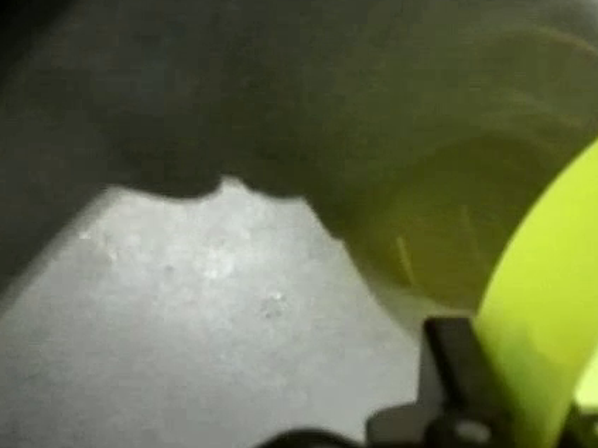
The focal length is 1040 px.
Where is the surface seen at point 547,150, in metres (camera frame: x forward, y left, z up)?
(0.225, -0.054, 0.016)

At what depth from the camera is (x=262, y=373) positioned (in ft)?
0.759

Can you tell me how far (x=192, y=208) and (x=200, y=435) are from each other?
54mm

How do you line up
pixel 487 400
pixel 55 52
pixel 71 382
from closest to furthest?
pixel 487 400 → pixel 55 52 → pixel 71 382

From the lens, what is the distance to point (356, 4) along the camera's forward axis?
0.209 metres

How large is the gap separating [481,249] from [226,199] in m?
0.058

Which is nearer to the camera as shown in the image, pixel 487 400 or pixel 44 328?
pixel 487 400

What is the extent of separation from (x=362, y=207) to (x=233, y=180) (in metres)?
0.028

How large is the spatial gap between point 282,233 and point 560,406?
0.101 m

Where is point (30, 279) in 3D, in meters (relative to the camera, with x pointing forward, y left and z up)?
(0.217, 0.056, -0.012)

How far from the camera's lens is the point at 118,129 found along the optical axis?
0.210 meters

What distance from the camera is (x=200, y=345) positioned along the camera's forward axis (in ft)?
0.744

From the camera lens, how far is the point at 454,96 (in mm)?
218

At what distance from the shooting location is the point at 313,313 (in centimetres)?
22.8

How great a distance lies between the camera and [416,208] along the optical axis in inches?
8.85

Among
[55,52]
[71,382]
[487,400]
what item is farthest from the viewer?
[71,382]

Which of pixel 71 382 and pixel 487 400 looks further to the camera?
pixel 71 382

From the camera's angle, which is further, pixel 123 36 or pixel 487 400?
pixel 123 36

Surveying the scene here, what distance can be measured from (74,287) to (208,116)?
4.6 centimetres

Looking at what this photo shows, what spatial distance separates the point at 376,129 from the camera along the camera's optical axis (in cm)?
21.8

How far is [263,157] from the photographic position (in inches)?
8.50

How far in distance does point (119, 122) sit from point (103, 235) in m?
0.024

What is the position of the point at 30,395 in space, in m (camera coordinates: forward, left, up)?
(0.224, 0.059, -0.037)
